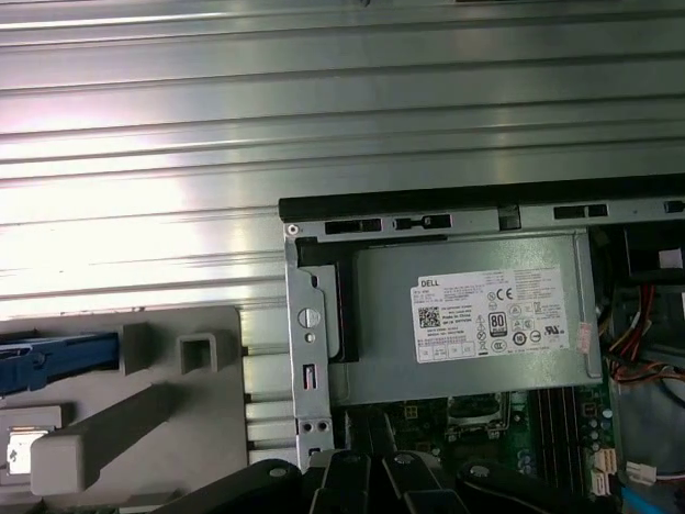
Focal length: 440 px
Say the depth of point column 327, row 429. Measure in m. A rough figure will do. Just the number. 0.20
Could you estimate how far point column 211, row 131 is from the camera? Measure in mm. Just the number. 382
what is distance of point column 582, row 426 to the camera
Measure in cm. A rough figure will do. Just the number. 35
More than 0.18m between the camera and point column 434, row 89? Yes.
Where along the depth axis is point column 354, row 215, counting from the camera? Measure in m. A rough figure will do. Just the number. 0.21
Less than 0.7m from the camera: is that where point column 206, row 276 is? Yes.
